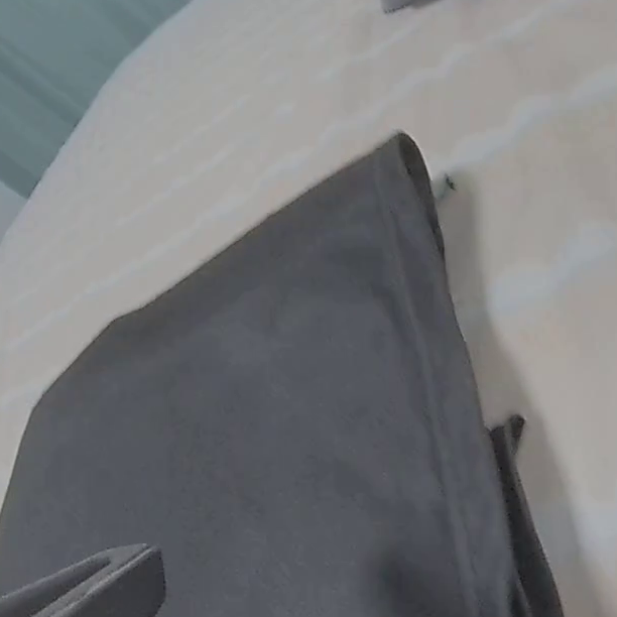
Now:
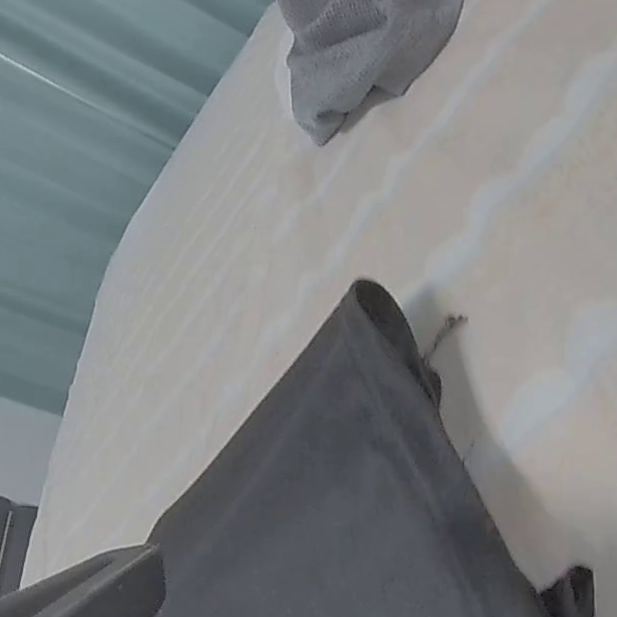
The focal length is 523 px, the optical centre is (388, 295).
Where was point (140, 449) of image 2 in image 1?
[111, 238]
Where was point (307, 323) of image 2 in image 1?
[322, 163]
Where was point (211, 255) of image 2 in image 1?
[239, 80]
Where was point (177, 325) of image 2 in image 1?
[184, 135]
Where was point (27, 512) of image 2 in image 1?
out of view
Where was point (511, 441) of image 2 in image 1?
[482, 310]
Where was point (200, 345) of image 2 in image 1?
[203, 157]
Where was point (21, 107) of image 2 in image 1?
out of view
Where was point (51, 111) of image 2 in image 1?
out of view
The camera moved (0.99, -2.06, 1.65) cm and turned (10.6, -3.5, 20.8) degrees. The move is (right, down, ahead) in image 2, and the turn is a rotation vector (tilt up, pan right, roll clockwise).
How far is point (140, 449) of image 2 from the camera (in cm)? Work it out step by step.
Match in image 1: (111, 238)
Lens distortion: too large to triangulate
Depth by eye ≈ 43.5 cm
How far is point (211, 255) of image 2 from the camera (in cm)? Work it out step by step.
Match in image 1: (239, 80)
Lens distortion: too large to triangulate
Depth by eye ≈ 49.9 cm
